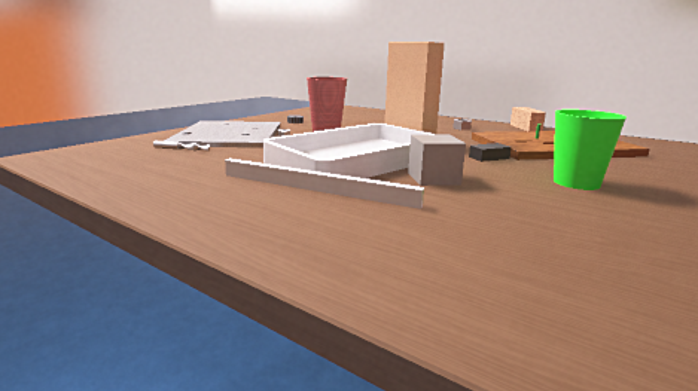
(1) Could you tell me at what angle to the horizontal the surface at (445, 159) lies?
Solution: 90 degrees.
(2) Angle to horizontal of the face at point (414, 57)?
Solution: 90 degrees.
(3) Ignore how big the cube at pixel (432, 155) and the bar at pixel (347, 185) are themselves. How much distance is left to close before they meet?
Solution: 6.1 cm.
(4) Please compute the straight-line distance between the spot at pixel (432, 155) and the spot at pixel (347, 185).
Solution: 10.5 cm.
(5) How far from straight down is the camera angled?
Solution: 70 degrees.
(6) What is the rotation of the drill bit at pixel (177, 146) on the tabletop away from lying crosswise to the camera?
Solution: 10 degrees.
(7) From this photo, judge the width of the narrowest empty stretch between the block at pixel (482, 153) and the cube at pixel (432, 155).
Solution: 8.2 cm.
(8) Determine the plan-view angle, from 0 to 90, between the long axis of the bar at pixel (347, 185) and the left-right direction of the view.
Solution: 22 degrees.
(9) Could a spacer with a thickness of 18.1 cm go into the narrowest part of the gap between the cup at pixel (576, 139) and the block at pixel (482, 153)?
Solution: No.
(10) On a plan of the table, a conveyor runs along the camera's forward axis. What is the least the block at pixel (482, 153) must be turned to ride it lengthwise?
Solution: 67 degrees.
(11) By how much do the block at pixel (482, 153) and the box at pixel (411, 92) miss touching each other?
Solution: 7.2 cm.
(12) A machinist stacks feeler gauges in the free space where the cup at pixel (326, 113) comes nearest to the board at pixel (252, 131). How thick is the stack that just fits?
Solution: 6.4 cm.
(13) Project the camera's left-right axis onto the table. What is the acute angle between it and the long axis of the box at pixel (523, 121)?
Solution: 85 degrees.
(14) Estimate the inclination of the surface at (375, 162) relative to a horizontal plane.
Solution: 90 degrees.
